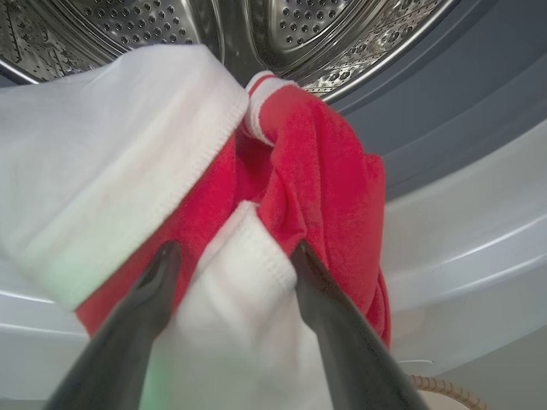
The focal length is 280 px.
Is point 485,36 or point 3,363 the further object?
point 3,363

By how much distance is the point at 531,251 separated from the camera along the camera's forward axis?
147 millimetres

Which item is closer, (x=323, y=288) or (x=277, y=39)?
(x=323, y=288)

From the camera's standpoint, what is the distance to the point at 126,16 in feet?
1.129

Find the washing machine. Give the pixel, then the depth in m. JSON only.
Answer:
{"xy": [244, 23], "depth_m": 0.366}

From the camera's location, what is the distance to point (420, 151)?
0.387 feet

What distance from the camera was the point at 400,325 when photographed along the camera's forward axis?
185 millimetres

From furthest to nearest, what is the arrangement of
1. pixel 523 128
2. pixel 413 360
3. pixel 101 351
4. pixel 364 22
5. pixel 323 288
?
pixel 364 22 > pixel 413 360 > pixel 523 128 > pixel 323 288 > pixel 101 351

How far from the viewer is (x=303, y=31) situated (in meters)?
0.391

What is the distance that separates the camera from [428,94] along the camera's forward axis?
0.425 ft

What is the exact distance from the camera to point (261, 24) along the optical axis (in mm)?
371

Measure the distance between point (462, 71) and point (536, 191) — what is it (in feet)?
0.204

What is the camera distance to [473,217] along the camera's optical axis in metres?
0.138

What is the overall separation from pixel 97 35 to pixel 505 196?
0.454m

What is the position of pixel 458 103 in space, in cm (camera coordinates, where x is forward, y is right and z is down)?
(11.5, 7.1, -3.9)

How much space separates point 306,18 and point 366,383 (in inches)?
16.99

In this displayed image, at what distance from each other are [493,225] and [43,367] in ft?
1.020

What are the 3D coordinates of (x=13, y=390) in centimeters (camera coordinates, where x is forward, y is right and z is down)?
(24.1, -26.9, 19.4)
